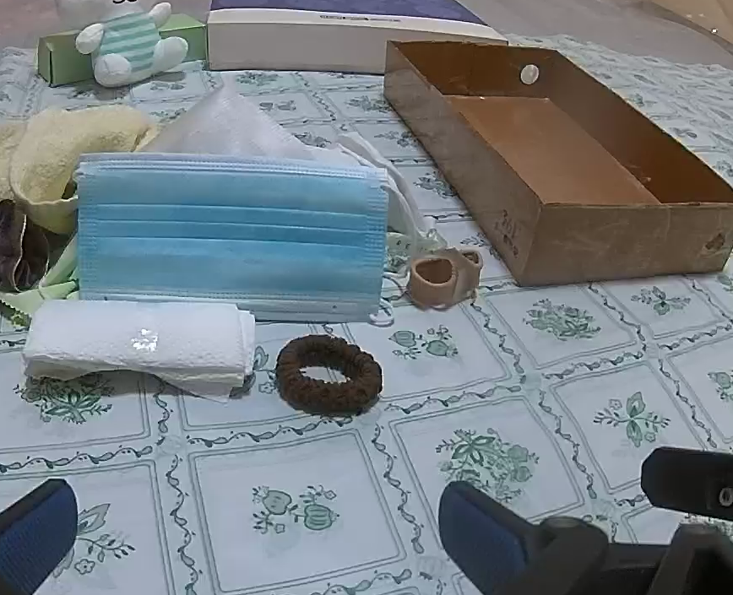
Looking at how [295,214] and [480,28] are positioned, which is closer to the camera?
[295,214]

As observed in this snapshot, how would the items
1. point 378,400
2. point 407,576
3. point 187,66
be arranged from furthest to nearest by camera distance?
point 187,66 > point 378,400 > point 407,576

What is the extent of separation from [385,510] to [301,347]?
0.100 meters

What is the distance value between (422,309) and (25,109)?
18.05 inches

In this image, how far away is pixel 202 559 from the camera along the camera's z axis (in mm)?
242

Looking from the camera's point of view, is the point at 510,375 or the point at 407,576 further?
the point at 510,375

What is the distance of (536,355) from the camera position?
1.215ft

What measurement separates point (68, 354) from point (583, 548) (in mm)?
261

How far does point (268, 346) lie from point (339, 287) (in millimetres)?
54

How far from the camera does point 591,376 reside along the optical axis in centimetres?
36.2

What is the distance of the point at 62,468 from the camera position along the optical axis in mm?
259

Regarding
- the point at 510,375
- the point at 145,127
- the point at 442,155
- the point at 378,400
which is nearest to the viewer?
the point at 378,400

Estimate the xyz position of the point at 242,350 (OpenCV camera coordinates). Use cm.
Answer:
(-6.1, 2.6, 30.8)

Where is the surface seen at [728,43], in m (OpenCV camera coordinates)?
(1.035, -0.705, 1.445)

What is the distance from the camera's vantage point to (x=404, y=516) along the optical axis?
0.904 feet

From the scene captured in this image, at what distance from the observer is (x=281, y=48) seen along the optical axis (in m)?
0.680

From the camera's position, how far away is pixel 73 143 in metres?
0.345

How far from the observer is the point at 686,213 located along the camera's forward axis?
1.393 ft

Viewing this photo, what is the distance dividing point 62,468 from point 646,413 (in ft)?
1.053

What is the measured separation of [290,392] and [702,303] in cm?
32.6

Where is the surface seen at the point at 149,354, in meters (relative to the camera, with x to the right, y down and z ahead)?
(-0.106, 0.028, 0.294)

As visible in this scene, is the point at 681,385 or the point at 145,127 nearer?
the point at 681,385

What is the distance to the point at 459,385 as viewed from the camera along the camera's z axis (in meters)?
0.343
